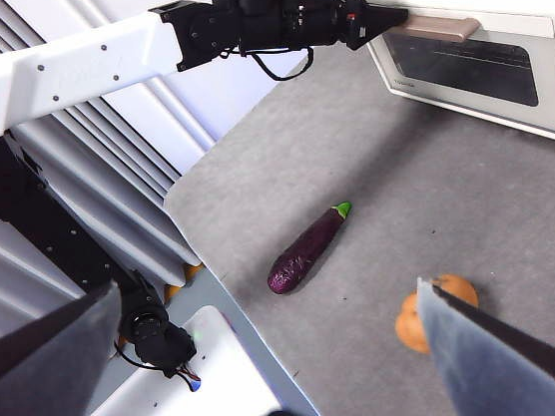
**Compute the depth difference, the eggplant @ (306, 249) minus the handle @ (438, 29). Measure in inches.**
about 5.0 in

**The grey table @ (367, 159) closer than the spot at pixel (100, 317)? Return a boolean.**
false

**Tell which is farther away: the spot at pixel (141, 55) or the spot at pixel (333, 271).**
the spot at pixel (333, 271)

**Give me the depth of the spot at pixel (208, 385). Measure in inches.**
about 24.0 in

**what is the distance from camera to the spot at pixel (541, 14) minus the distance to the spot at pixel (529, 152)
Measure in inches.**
about -6.1 in

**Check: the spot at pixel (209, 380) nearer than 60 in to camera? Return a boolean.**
true

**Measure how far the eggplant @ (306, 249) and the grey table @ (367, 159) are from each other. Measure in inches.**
about 7.4 in

